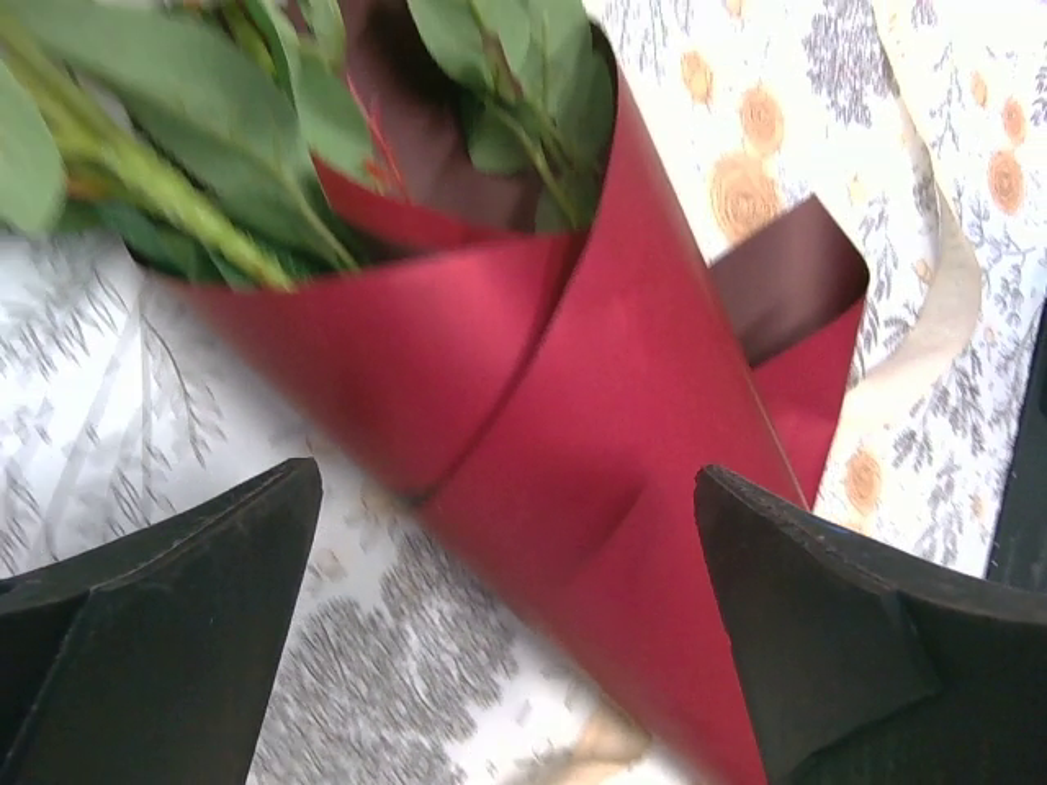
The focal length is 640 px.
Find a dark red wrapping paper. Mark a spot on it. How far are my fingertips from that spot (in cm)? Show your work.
Where the fingertips would meet: at (504, 476), depth ≈ 14.9 cm
Dark red wrapping paper: at (547, 385), depth ≈ 15.0 cm
Forward = object depth - fingertip depth = 15.0 - 14.9 = 0.1 cm
Right of the fingertips ≈ 1.0 cm
Down from the fingertips ≈ -2.1 cm
Total distance = √(forward² + right² + down²) = √(0.1² + 1.0² + (-2.1)²) = 2.3 cm
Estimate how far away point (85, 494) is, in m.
0.16
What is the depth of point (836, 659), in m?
0.09
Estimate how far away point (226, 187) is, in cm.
13.2
